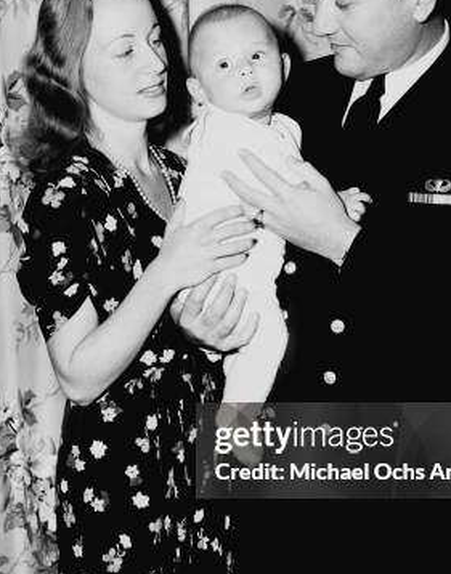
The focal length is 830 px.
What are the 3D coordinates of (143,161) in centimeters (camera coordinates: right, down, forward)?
(-15, -24, 156)

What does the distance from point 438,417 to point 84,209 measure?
757mm

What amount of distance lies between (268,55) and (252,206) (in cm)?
26

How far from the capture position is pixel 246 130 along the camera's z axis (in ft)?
4.62

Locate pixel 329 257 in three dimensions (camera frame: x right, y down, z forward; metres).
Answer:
(0.18, -0.05, 1.39)

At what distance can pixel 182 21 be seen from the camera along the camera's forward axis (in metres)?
1.89

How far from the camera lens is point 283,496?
1.65 metres

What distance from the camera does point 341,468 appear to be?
160cm

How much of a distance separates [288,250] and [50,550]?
1.05m

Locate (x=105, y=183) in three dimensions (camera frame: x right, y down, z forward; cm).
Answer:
(-21, -18, 143)

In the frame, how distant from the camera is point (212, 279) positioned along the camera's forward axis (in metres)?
1.38

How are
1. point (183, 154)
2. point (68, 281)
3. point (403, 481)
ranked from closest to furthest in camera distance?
point (68, 281)
point (403, 481)
point (183, 154)

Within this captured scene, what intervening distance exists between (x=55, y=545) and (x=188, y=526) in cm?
63

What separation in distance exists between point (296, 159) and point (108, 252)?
360 millimetres

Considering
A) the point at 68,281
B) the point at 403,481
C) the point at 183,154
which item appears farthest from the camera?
the point at 183,154

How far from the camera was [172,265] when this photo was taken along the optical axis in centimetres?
133

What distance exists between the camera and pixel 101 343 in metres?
1.32

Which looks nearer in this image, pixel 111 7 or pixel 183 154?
pixel 111 7

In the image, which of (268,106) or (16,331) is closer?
(268,106)

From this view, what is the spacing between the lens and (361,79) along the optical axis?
1.54 metres

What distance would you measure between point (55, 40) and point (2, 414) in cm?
97

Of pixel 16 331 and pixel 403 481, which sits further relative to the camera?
pixel 16 331

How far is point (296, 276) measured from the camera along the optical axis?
154 centimetres
